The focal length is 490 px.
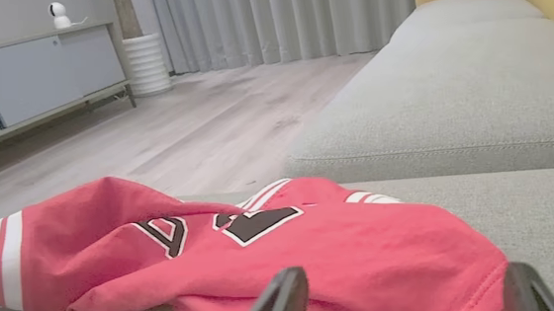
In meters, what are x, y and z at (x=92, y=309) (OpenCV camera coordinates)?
(-0.114, 0.097, 0.326)

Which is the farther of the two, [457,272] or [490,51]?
[490,51]

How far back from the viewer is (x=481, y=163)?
602 mm

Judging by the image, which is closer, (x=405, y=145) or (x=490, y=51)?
(x=405, y=145)

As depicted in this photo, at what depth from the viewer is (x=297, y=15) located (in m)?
3.99

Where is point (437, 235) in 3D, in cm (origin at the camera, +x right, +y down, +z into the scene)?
(8.1, 4.0, 23.7)

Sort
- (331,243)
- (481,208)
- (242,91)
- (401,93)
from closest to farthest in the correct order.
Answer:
1. (331,243)
2. (481,208)
3. (401,93)
4. (242,91)

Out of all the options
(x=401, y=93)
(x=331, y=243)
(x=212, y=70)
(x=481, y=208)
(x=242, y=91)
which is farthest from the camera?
(x=212, y=70)

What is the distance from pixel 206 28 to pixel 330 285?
425.0 centimetres

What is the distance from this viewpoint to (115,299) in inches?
12.40

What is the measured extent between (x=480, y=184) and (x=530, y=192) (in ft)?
0.15

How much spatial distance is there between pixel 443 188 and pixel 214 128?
2086 millimetres

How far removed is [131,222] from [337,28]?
372.5 cm

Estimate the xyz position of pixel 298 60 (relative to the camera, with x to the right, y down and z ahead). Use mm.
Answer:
(183, -733, 4072)

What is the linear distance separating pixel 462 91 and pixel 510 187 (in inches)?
15.26

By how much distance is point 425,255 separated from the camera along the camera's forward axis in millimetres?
232

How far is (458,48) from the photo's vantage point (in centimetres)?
106.8

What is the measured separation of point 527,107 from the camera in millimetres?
636

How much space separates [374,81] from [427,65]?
119mm

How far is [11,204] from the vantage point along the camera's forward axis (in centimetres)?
199.6

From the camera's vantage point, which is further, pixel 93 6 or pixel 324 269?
pixel 93 6

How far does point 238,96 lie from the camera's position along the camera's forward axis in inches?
122.29

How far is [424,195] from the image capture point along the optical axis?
1.309 ft
